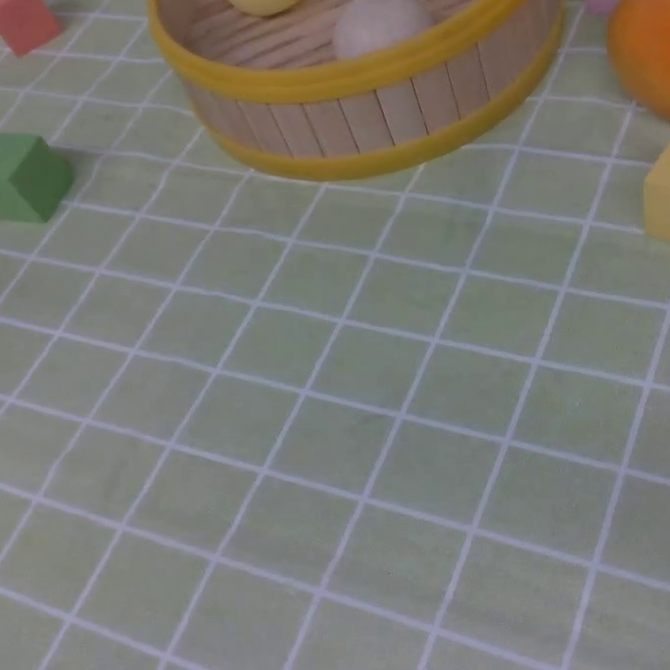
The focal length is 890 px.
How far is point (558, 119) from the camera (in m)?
0.462
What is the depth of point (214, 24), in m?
0.531
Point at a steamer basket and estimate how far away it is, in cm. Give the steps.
Pixel: (319, 119)
Endpoints: (176, 72), (544, 72)
Apparent size = 544 - 176 = 368 px
Physical size ≈ 19.2 cm
Depth = focal length * physical size / apparent size = 890 * 19.2 / 368 = 46.4 cm
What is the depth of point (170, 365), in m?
0.426
